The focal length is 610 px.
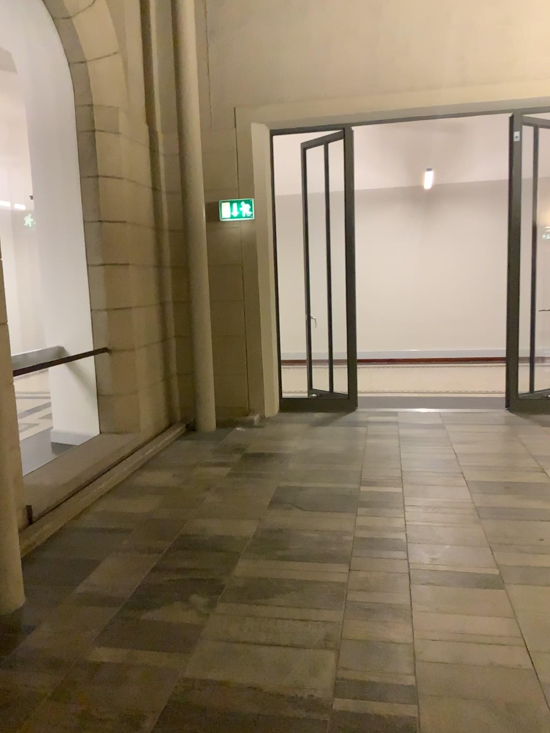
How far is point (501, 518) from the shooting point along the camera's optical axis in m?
3.73

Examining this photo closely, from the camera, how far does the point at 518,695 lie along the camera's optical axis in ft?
7.21

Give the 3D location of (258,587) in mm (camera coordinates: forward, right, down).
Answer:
(3018, -79, 1130)

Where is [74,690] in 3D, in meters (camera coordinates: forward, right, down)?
(2.31, -0.75, 1.25)

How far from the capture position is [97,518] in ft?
13.0

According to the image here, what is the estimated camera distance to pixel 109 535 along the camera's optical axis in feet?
12.1

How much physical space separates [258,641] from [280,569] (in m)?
0.63

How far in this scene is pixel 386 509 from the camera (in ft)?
12.9

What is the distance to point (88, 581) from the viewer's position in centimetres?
312

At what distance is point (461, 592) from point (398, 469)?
71.7 inches

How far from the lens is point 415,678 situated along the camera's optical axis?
231 centimetres

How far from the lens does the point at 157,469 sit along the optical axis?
4992 mm

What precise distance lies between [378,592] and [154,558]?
48.7 inches

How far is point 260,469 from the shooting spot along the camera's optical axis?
4895mm

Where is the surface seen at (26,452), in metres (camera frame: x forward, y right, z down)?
(4.11, -1.67, 0.63)

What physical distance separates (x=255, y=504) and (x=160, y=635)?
157 centimetres

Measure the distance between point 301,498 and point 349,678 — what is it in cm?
191
